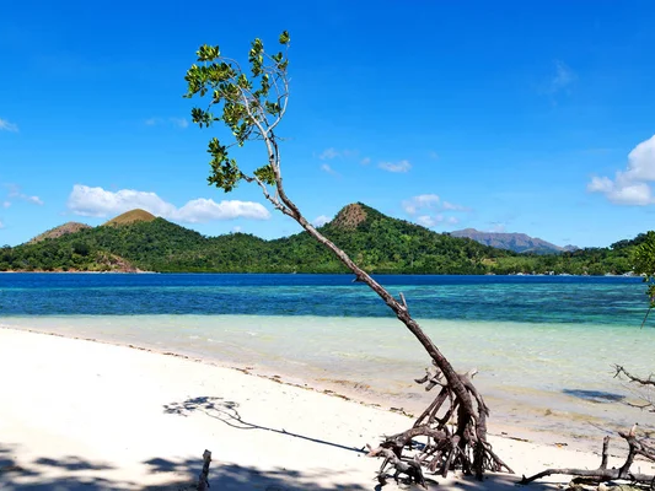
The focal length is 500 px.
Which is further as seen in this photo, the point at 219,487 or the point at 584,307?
the point at 584,307

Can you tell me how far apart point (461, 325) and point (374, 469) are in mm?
25549

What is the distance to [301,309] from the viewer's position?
137 feet

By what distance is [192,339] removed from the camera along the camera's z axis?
21.8 m

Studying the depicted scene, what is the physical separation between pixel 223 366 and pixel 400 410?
630 centimetres

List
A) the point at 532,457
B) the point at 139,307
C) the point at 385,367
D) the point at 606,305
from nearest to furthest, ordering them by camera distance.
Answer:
the point at 532,457 → the point at 385,367 → the point at 139,307 → the point at 606,305

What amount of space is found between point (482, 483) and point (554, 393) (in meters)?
8.09

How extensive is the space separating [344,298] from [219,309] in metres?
21.7

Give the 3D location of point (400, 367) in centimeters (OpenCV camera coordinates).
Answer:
(231, 391, 1598)

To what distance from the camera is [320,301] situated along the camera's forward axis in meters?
53.9

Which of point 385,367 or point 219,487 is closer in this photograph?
point 219,487

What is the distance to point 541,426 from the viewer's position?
392 inches

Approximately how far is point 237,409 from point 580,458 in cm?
577

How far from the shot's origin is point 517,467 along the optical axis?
700cm

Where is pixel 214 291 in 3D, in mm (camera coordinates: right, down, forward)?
(-16759, 6840, 73813)

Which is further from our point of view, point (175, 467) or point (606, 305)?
point (606, 305)

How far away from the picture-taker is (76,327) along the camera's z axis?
25.8 m

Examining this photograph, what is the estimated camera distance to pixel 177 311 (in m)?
38.4

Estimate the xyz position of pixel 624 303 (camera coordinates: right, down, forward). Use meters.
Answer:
(31.13, 6.12, 52.70)

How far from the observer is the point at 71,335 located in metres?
21.4

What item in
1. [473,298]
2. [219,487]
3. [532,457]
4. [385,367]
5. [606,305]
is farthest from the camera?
[473,298]

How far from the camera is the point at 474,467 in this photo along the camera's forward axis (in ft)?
19.9

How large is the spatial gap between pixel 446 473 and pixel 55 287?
8411cm
